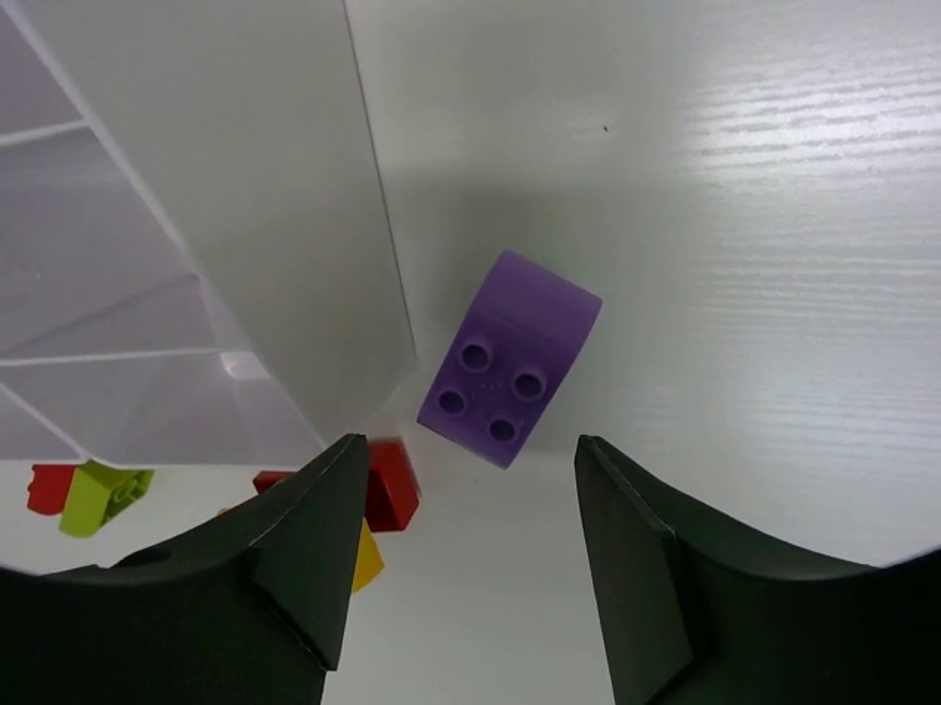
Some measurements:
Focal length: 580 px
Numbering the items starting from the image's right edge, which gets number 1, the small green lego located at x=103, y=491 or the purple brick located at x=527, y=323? The purple brick.
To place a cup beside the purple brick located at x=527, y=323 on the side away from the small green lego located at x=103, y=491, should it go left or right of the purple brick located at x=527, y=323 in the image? Right.
